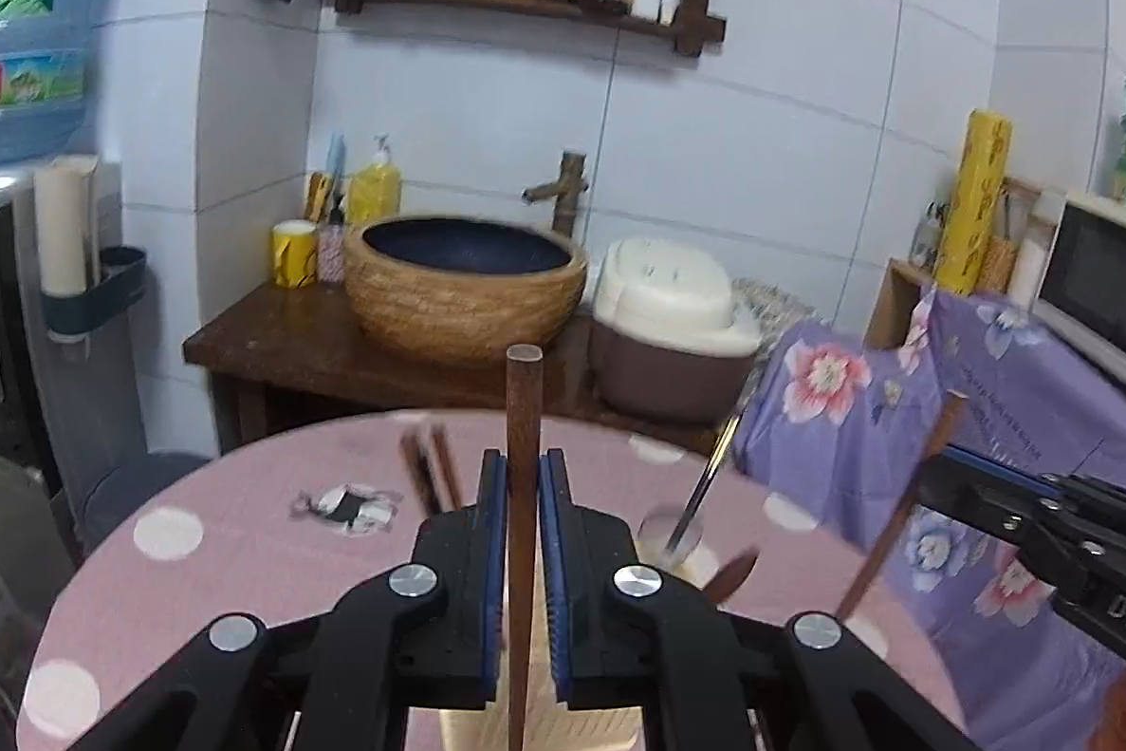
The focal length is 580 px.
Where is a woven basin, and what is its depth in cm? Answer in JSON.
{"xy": [465, 295], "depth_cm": 74.7}
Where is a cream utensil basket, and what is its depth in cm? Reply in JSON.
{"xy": [578, 735], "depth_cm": 29.8}
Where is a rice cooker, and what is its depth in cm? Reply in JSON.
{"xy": [673, 324], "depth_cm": 68.0}
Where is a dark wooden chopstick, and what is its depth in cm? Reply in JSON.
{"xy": [522, 465], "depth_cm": 11.8}
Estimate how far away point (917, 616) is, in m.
0.661
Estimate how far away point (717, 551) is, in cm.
53.2
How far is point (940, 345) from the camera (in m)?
0.888
